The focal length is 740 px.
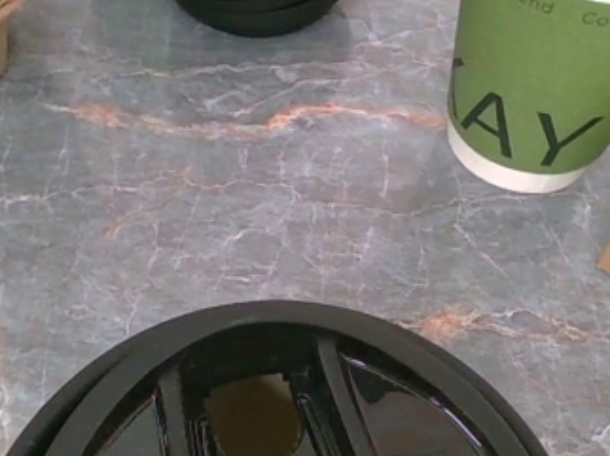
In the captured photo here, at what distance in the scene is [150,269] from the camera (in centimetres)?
26.5

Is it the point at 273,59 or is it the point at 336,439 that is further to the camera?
the point at 273,59

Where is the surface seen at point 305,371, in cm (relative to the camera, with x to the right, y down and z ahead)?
(0.0, 2.2, 11.3)

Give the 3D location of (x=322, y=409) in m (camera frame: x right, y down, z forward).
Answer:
(0.003, 0.027, 0.108)

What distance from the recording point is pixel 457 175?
299mm

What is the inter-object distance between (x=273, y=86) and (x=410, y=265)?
0.11 m

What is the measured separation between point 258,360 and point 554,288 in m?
0.18

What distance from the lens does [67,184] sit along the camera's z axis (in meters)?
0.29

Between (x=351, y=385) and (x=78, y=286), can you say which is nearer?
(x=351, y=385)

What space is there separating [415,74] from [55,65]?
0.16 meters

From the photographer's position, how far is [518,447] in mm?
100

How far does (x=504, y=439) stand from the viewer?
3.99 inches

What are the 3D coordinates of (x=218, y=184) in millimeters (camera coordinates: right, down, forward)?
(-34, -17, 291)

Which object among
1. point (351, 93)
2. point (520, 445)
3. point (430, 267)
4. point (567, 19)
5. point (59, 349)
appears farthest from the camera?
point (351, 93)

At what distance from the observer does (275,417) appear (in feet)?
0.35

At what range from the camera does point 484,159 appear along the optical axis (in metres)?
0.29

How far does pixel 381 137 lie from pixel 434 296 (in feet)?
0.26

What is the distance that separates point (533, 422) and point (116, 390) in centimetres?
17.4

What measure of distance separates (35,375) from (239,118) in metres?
0.14

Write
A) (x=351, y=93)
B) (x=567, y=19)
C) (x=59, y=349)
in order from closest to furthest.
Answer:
1. (x=567, y=19)
2. (x=59, y=349)
3. (x=351, y=93)

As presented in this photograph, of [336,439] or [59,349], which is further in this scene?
[59,349]

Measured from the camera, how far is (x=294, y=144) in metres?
0.30

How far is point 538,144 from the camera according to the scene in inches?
10.53
